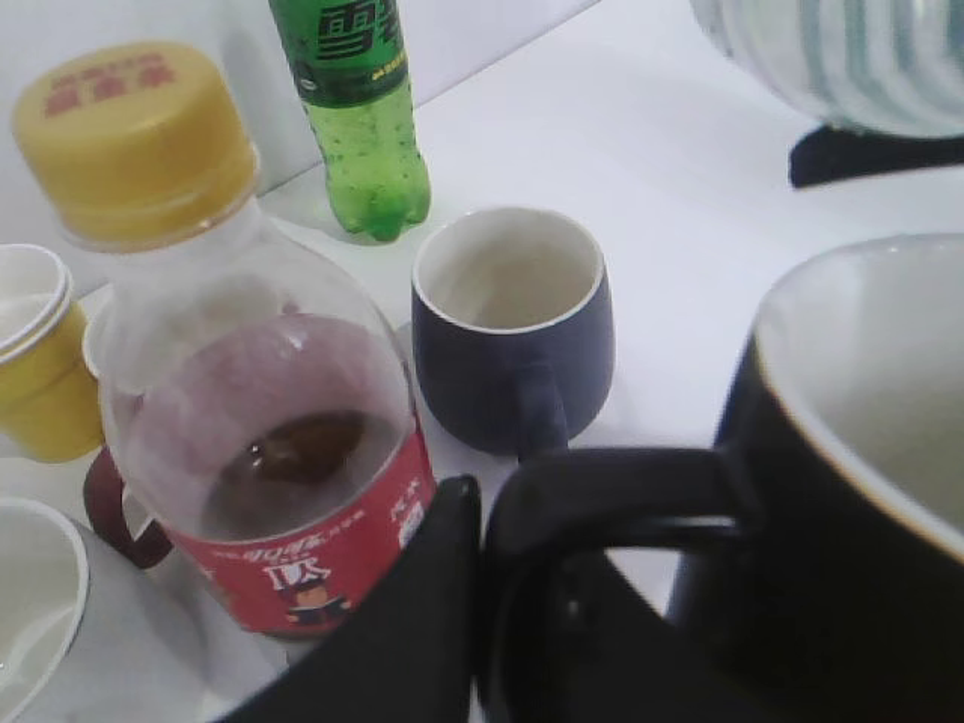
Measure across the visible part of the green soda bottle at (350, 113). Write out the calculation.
Real span: about 5.6 cm
Edge pixels: (311, 126), (412, 95)
Apparent span = sqrt((412 - 311)^2 + (126 - 95)^2) = 106 px
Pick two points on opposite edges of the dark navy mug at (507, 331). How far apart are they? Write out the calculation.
Real span: about 7.9 cm
Edge pixels: (411, 338), (613, 325)
Apparent span = sqrt((613 - 411)^2 + (338 - 325)^2) = 202 px
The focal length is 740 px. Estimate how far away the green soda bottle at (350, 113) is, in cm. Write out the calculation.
Distance from the camera = focal length * real span / apparent span = 740 * 5.6 / 106 = 39.1 cm
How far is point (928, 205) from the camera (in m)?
0.42
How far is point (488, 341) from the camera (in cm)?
26.0
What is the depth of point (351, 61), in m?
0.35
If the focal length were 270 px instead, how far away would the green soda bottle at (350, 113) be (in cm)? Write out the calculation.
Distance from the camera = focal length * real span / apparent span = 270 * 5.6 / 106 = 14.3 cm
